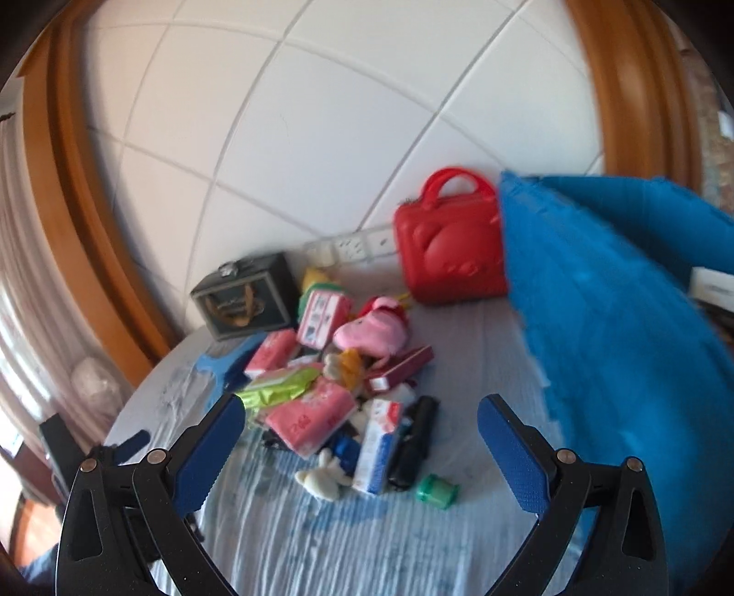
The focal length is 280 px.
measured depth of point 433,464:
34.8 centimeters
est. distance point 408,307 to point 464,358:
21.0 centimeters
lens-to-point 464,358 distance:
49.4 centimeters
